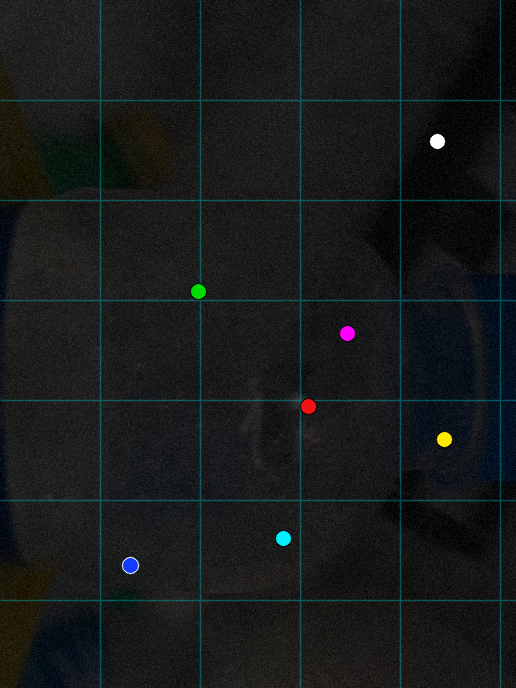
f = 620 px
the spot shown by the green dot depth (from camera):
6.7 centimetres
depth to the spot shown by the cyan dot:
7.3 centimetres
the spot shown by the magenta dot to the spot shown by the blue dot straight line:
3.7 centimetres
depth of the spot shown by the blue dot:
7.0 centimetres
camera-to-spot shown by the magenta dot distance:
7.3 centimetres
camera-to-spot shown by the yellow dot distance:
8.1 centimetres
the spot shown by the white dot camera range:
33.1 centimetres
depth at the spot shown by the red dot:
6.9 centimetres
